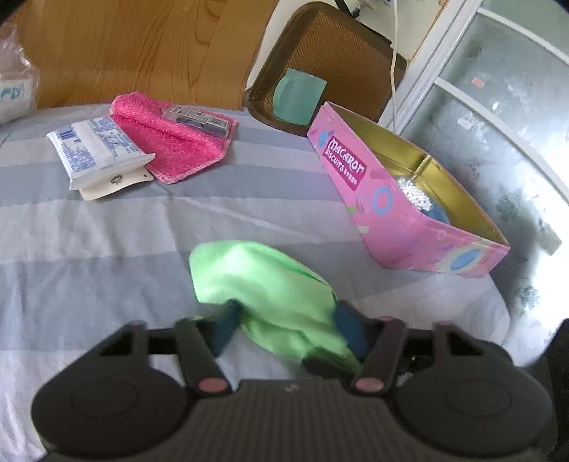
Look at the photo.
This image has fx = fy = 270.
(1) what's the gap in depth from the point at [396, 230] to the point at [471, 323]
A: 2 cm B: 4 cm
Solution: B
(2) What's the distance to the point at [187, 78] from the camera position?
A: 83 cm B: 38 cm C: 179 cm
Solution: B
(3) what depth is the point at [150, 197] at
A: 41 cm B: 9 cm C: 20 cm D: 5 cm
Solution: C
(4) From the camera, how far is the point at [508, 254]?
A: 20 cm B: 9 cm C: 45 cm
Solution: C
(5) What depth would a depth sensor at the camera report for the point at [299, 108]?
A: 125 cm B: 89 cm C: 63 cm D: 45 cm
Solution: D
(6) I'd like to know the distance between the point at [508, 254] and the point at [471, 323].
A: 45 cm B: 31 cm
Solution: B
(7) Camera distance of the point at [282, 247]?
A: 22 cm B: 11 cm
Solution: A
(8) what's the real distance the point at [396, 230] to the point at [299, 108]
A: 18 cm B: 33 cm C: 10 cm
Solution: B
